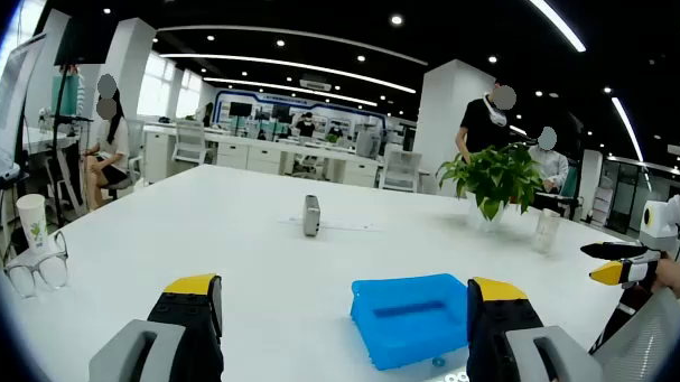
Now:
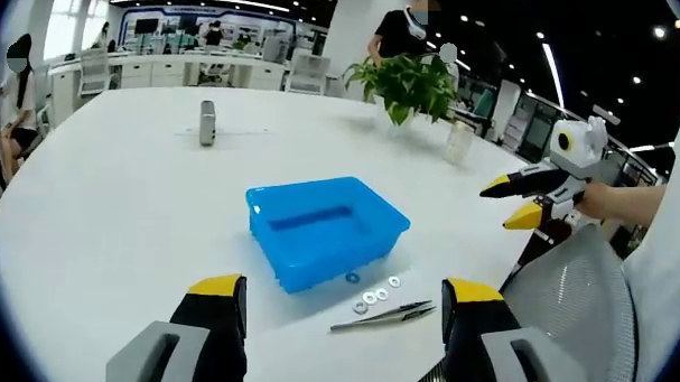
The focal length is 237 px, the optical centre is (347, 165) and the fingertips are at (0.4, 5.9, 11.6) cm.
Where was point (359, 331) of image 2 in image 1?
out of view
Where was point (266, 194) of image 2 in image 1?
[370, 286]
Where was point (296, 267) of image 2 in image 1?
[389, 349]
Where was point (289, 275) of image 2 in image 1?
[382, 355]
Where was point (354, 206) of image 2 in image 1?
[447, 301]
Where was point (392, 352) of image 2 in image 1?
out of view
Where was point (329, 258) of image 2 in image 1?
[420, 344]
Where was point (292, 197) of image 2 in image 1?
[393, 291]
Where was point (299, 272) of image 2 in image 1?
[391, 354]
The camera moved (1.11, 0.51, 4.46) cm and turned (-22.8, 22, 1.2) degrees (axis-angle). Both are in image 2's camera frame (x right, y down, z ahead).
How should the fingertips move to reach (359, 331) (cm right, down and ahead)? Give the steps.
Same point in image 1: out of view, so can't triangulate
Depth ≈ 18.3 cm
Right of the camera ≈ 1.1 cm
Down from the camera ≈ 15.6 cm
From the fingertips = (right, down, depth) - fingertips = (1.1, 15.6, 18.3) - (0.4, 5.9, 11.6) = (0.7, 9.7, 6.7) cm
Between the fingers? no
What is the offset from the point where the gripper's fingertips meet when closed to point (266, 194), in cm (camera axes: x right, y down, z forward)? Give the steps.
Same point in image 1: (370, 286)
Lens distortion: too large to triangulate
Depth ≈ 26.3 cm
Right of the camera ≈ -9.5 cm
Down from the camera ≈ 3.4 cm
From the fingertips = (right, down, depth) - fingertips = (-9.5, 3.4, 26.3) - (0.4, 5.9, 11.6) = (-9.9, -2.5, 14.7) cm
Between the fingers? no
